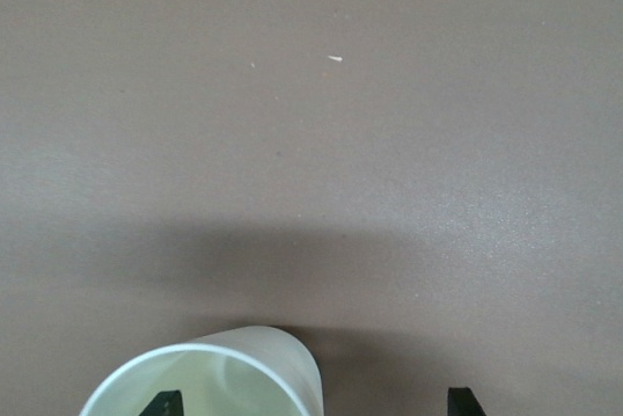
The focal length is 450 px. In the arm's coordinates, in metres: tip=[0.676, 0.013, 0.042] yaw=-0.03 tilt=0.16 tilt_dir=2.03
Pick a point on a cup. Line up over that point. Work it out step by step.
Cup: pixel (248, 384)
Spot straight below the gripper: (316, 395)
Error right in the picture ~ -0.038 m
Error up in the picture ~ -0.009 m (measured in the arm's xy plane; from this camera angle, the point appears above the landing spot)
Picture right, in the arm's axes = (cos(yaw), sin(yaw)) = (cos(-0.03), sin(-0.03)) = (1.000, -0.030)
Picture up, in the arm's axes = (-sin(yaw), cos(yaw)) = (0.030, 1.000)
Move = error right * picture right + error up * picture up = -0.038 * (1.000, -0.030) + (-0.009) * (0.030, 1.000) = (-0.038, -0.008) m
New position = tip + move = (0.676, 0.013) + (-0.038, -0.008) = (0.638, 0.005) m
Length of the move = sqrt((-0.038)**2 + (-0.008)**2) = 0.039 m
Lined up before moving (within 0.02 m)? 0.039 >= 0.02, so no
